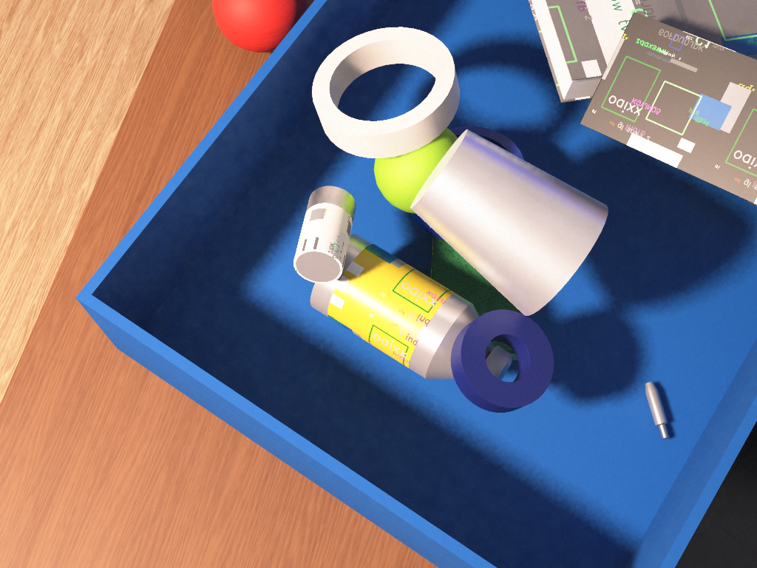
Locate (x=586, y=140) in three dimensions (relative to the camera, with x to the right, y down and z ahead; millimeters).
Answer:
(166, -115, 856)

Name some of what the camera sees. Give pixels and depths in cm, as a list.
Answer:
- bottle [401,311]: 72.0 cm
- battery [325,235]: 70.3 cm

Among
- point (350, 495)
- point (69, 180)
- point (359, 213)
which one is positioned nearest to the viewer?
point (350, 495)

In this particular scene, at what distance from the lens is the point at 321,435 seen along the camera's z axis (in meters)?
0.776

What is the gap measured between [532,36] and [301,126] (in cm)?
20.7

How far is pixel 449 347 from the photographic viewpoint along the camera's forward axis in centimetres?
71.5

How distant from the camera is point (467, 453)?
2.534 ft

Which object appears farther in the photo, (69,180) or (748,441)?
(69,180)

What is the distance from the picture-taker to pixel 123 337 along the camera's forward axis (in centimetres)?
71.3

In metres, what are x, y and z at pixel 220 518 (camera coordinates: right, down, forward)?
(-0.112, 0.166, 0.760)

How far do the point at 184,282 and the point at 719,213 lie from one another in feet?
1.369

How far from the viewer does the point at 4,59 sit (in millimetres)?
1675

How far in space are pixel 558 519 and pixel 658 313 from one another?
0.572 ft

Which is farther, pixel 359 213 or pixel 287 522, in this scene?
pixel 359 213

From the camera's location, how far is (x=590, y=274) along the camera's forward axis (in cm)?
81.8

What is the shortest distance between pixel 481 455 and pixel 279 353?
0.166 metres

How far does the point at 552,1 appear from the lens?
0.764m

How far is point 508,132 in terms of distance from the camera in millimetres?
858
